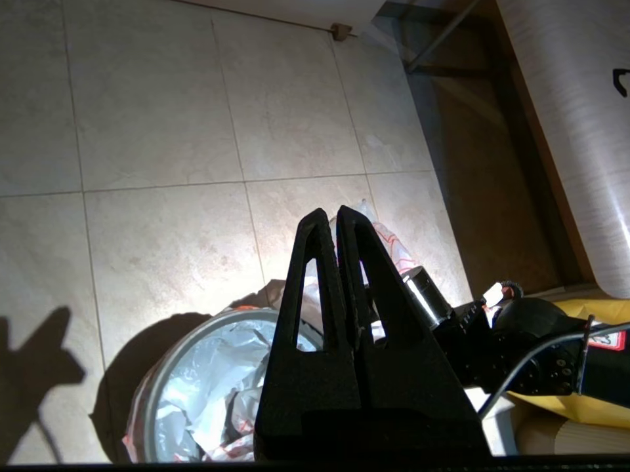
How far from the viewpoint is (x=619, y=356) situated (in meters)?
0.284

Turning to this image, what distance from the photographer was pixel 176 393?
50.3 cm

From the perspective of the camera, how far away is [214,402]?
0.573m

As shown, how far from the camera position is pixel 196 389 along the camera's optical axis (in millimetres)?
533

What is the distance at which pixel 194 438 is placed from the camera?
54.3 cm

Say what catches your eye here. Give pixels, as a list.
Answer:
- bin (155,383)

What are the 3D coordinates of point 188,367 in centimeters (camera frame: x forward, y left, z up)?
(51.3, 15.5, -16.0)

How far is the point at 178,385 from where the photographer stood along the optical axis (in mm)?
504

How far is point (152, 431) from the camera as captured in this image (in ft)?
1.511

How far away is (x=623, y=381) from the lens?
0.923 feet
